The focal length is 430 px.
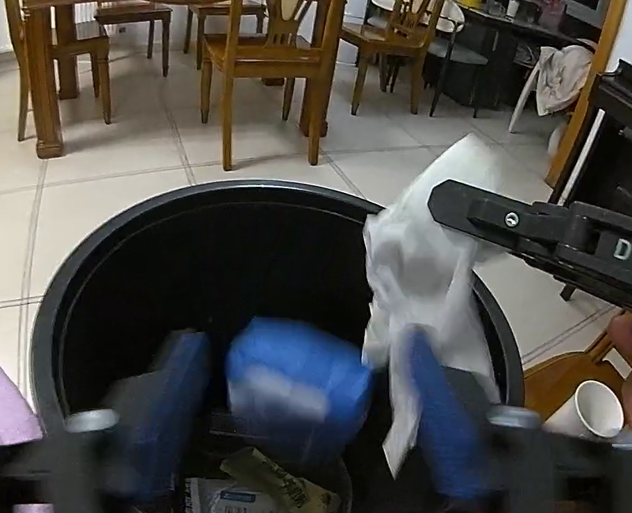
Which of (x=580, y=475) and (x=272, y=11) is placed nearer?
(x=580, y=475)

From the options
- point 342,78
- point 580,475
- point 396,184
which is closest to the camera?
point 580,475

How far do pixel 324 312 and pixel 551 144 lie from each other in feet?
9.790

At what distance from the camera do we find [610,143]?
5.376ft

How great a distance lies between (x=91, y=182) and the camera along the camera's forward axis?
158.5cm

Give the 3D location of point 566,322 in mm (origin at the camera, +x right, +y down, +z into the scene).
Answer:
(963, 264, 1437)

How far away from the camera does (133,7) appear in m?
2.283

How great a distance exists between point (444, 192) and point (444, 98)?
11.007 feet

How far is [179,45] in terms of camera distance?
3.023m

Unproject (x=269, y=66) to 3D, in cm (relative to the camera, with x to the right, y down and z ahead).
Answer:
(-18.7, -77.7, 163.2)

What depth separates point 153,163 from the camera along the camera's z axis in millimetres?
1753

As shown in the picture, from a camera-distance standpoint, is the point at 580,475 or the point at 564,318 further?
the point at 564,318

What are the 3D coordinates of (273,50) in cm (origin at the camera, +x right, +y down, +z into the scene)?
(-17.3, -86.1, 164.1)

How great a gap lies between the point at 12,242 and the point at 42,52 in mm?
825

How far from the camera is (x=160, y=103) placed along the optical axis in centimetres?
223.0

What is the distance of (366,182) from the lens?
1907 mm

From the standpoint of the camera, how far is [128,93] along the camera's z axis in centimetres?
231.3

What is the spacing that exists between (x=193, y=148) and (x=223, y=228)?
5.624 feet

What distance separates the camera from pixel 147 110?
2.157m

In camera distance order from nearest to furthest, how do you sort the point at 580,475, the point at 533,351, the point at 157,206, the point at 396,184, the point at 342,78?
the point at 580,475 < the point at 157,206 < the point at 533,351 < the point at 396,184 < the point at 342,78

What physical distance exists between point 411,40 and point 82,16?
2.204 m

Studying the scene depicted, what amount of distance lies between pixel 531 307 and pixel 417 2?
217.6 cm

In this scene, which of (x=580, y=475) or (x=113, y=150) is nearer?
(x=580, y=475)
